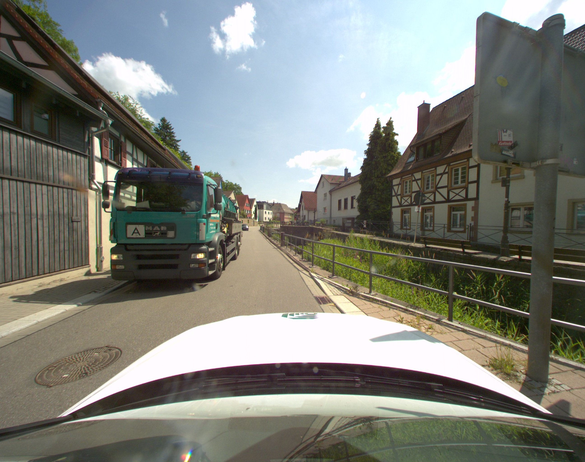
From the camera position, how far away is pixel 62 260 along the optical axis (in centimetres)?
590

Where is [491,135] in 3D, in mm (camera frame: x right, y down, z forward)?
(1838, -879, 2066)

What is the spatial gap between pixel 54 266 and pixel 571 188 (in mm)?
19249

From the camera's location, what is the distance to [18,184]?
4.83 metres

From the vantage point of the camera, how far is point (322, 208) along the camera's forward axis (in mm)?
44405

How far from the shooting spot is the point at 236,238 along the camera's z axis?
10.6 metres

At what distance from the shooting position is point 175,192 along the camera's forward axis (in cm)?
721

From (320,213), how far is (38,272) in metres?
41.9

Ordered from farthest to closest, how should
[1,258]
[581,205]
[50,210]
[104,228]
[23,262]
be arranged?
[581,205] > [104,228] > [50,210] > [23,262] > [1,258]

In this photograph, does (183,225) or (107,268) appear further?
(107,268)

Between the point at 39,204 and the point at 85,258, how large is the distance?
192 cm

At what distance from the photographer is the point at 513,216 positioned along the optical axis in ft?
39.5

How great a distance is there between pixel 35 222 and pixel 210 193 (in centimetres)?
397

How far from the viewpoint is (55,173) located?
581cm

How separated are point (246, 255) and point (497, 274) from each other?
10503mm

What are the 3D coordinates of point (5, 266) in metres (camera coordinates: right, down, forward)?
(-6.16, 0.76, 4.63)

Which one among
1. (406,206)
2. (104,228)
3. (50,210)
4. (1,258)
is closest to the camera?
(1,258)

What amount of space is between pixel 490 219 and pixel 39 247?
62.5 feet

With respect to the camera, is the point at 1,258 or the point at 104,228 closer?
the point at 1,258

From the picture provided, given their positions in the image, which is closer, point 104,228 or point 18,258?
point 18,258

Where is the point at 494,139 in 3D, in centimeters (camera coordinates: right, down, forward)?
(190, -85, 210)

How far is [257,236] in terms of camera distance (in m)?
29.9

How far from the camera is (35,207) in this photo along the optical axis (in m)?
5.21
